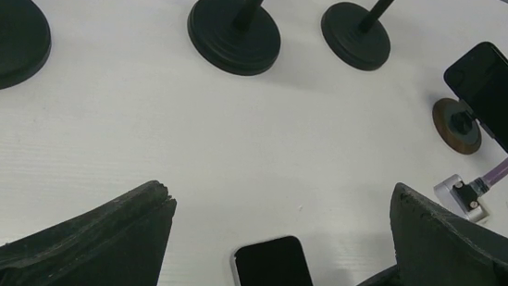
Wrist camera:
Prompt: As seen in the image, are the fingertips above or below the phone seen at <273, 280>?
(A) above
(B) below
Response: A

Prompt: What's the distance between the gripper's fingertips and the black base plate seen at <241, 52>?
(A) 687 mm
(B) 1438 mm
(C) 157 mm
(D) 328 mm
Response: D

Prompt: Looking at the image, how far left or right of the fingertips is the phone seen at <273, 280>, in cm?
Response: Left by 1.2 cm

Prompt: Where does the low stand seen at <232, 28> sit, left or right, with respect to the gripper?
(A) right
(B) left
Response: B

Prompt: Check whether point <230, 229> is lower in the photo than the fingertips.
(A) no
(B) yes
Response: B

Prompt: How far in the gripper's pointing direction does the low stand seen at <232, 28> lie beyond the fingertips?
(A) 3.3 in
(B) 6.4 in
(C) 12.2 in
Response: C

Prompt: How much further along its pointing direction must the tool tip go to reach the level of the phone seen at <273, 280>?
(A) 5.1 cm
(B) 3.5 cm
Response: A

